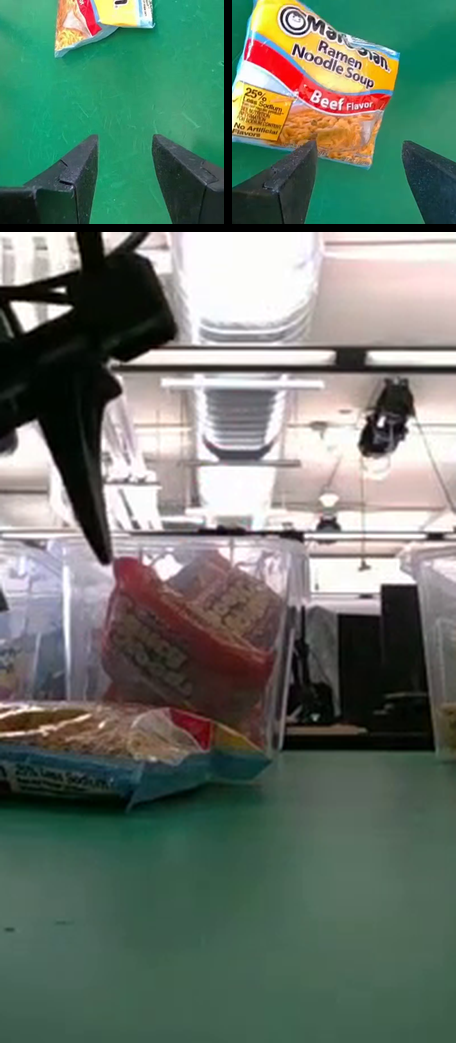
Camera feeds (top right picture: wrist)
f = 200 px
Input: Is the gripper going to be short of the Beef-flavor Maruchan packet at (309, 93) even after moving 10cm in the direction it points? Write 1 for yes and 0 for no.
Output: 0
Input: Is the gripper pointing at the Beef-flavor Maruchan packet at (309, 93) tightly enough, meaning within 1.9cm? Write 1 for yes and 0 for no.
Output: 0
